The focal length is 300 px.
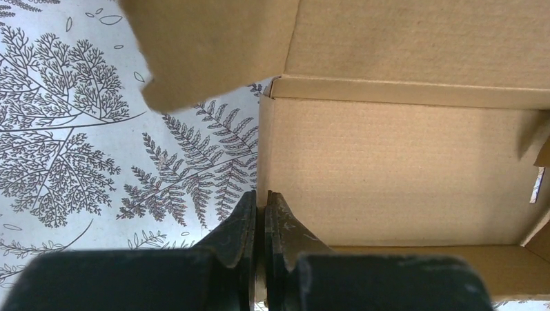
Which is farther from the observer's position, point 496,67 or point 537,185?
point 537,185

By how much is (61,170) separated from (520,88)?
23.4 centimetres

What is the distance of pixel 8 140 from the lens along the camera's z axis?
6.15 inches

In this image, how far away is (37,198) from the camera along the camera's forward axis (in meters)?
0.16

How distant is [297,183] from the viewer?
0.17m

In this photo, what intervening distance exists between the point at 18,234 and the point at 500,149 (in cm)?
28.9

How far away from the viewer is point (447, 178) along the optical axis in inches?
7.19

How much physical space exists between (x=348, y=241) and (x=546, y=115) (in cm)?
13.9

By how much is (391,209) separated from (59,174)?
19.7 centimetres

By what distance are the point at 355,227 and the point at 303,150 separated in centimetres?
6.0

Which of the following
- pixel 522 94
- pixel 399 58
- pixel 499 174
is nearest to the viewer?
pixel 399 58

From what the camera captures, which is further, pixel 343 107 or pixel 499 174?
pixel 499 174

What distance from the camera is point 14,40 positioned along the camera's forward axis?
150 mm

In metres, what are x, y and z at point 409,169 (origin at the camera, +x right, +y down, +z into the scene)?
(0.080, 0.008, 0.178)

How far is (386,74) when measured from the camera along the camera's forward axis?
0.395ft

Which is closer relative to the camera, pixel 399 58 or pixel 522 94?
pixel 399 58

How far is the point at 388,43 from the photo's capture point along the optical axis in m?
0.11

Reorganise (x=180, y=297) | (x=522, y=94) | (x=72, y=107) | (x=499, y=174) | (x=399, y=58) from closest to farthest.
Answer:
(x=180, y=297) → (x=399, y=58) → (x=522, y=94) → (x=72, y=107) → (x=499, y=174)

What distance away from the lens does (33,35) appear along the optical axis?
0.15 m

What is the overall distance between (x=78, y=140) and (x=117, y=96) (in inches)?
1.30

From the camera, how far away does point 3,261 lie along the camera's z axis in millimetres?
165

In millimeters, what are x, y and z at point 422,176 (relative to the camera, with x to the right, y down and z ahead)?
(89, 13, 180)

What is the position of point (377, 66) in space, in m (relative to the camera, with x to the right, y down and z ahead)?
(0.040, -0.035, 0.118)
